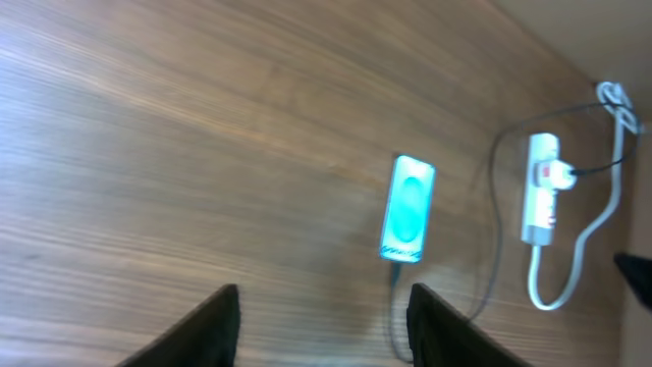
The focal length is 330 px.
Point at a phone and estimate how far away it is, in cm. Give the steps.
Position in the image: (413, 174)
Edge pixels: (399, 261), (416, 159)
Span in pixels = √((416 − 399)² + (261 − 159)²) = 103 px
Actual span ≈ 14.7 cm
Depth = focal length × actual span ÷ span in pixels = 330 × 14.7 ÷ 103 = 47.1 cm
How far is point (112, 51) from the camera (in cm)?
31.2
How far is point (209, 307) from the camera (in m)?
0.075
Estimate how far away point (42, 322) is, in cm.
28.0
